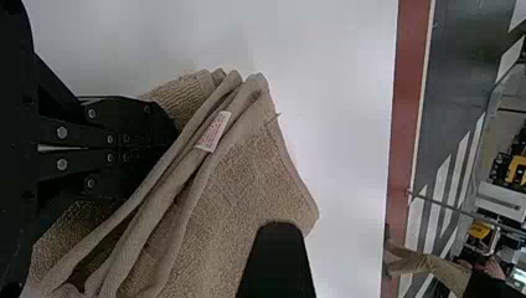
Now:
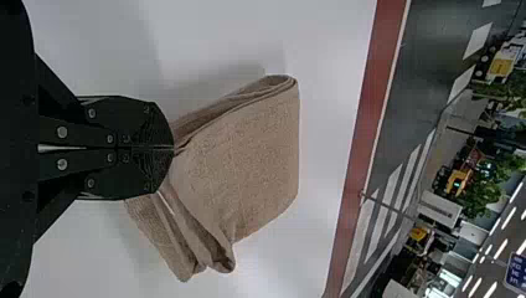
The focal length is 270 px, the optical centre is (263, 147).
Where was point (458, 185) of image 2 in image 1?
[522, 172]
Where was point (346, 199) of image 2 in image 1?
[392, 198]
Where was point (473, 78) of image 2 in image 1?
[523, 51]
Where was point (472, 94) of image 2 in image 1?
[524, 69]
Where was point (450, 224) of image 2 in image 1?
[519, 217]
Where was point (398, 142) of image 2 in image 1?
[443, 131]
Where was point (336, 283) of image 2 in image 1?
[392, 291]
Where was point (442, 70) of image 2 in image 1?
[485, 46]
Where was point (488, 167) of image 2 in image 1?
out of view
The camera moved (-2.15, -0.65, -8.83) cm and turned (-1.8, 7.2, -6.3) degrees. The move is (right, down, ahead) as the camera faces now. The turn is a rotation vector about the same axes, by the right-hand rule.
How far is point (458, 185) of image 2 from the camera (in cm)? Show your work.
Same point in image 1: (522, 172)
Lens distortion: small
Without the rotation = (522, 172) rotated by (1.8, -7.2, 6.3) degrees = (460, 185)
Parallax in x = 460 − 458 = 2 px, too small to triangulate
Estimated depth ≈ 785.6 cm
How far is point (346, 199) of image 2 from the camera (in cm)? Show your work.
Same point in image 1: (392, 198)
Lens distortion: small
Without the rotation = (392, 198) rotated by (1.8, -7.2, 6.3) degrees = (346, 198)
Parallax in y = 198 − 199 = -1 px, too small to triangulate
Estimated depth ≈ 322.3 cm
